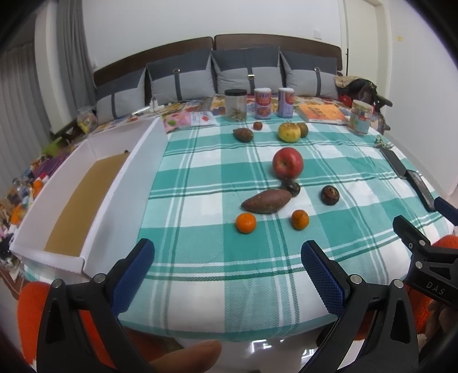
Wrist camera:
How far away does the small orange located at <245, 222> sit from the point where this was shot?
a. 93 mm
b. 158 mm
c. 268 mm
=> c
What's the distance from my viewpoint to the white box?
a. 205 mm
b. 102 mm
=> a
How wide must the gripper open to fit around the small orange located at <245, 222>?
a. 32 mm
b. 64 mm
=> a
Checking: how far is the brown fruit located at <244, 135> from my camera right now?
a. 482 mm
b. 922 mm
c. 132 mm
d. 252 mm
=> a
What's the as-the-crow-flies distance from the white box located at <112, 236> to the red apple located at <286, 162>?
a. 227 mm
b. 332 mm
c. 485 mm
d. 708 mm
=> b
